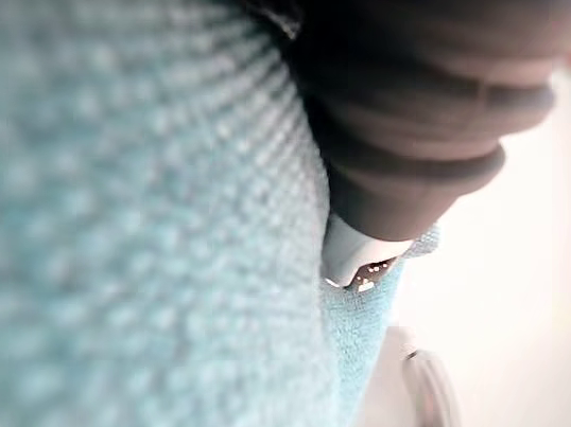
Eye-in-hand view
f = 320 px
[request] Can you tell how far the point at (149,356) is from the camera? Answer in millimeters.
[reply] 37 millimeters
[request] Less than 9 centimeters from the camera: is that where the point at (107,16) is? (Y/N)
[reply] Y
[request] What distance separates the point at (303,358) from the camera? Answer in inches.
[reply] 2.5 inches
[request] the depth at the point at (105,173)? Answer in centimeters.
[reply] 3.5 centimeters
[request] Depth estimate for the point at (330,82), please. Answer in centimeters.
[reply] 6.8 centimeters
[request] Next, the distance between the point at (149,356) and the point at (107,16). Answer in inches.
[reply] 1.5 inches
